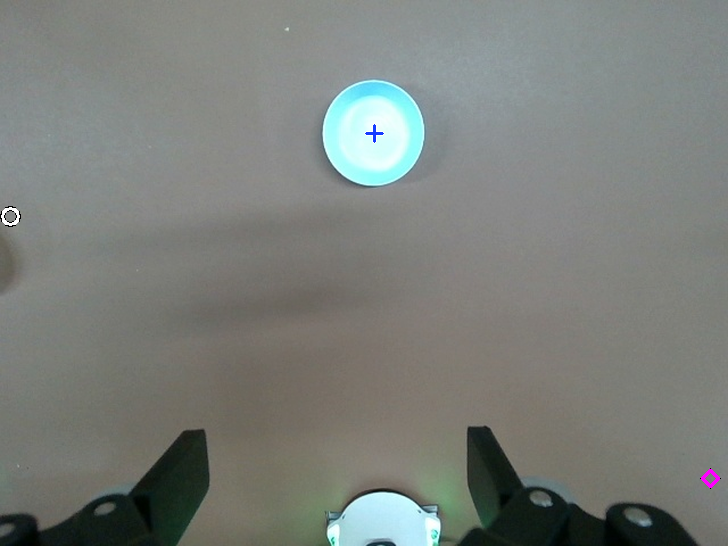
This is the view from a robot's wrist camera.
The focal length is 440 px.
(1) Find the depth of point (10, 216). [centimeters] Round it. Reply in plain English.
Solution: The camera is 60cm from point (10, 216).
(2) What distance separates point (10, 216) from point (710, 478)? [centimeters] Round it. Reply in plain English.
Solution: Just about 111cm.
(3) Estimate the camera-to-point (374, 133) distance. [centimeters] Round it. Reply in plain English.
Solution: Point (374, 133) sits about 55cm away.
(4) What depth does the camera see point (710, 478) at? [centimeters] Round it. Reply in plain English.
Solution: Depth: 69cm.
